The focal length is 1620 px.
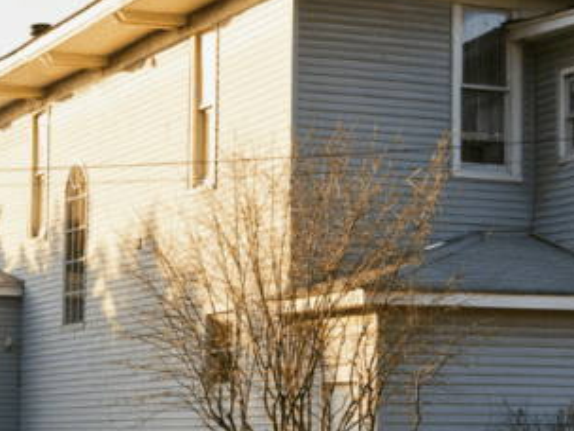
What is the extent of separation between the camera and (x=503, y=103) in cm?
1948

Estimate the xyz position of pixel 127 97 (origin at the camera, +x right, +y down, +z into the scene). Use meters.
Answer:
(-2.25, -1.66, 23.06)

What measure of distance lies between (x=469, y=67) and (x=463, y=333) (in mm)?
3869

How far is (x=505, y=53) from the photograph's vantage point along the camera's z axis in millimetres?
19479

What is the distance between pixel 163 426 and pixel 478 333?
5.46 meters

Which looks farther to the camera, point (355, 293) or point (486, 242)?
point (486, 242)

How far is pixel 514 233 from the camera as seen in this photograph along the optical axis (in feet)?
62.7

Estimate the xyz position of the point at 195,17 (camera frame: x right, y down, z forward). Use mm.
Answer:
(-1182, -2552, 21127)

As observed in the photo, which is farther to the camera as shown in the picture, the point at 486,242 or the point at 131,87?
the point at 131,87

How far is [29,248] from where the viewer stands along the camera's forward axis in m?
26.4

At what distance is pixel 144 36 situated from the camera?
887 inches

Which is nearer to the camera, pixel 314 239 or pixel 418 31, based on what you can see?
pixel 314 239

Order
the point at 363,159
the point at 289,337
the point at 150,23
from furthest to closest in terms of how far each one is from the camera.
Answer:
the point at 150,23, the point at 363,159, the point at 289,337

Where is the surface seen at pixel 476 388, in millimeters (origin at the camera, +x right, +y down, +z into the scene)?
(1988, 1810, 16913)

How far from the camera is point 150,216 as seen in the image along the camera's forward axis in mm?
22001

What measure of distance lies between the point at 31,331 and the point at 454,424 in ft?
35.2

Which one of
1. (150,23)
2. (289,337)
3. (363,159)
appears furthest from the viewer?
(150,23)

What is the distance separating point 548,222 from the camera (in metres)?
19.1

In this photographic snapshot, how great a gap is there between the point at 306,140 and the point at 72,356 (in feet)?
23.8

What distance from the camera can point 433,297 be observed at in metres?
16.0

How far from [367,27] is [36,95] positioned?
915 cm

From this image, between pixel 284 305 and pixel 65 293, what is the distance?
982 cm

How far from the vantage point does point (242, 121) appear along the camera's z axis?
1957cm
